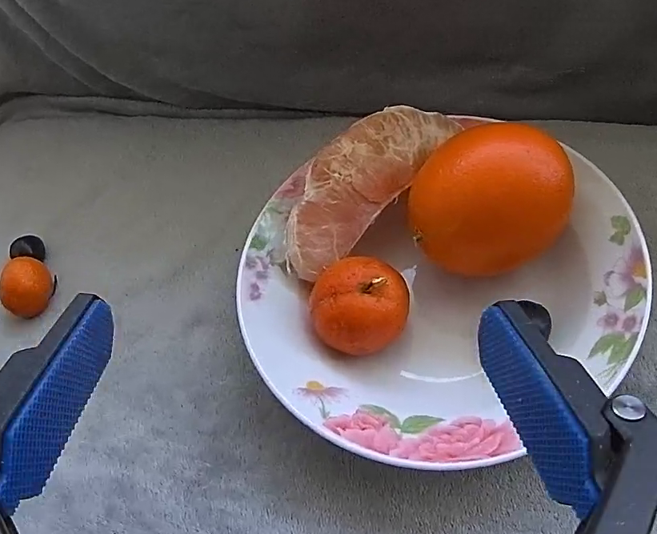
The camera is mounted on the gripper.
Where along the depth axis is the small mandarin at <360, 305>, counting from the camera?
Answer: 191 millimetres or so.
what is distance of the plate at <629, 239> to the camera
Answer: It's roughly 189 millimetres from the lens.
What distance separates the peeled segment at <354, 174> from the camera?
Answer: That's 217 millimetres.
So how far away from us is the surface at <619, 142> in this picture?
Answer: The depth is 256 millimetres.
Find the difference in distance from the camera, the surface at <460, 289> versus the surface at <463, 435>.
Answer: Roughly 55 millimetres farther from the camera.
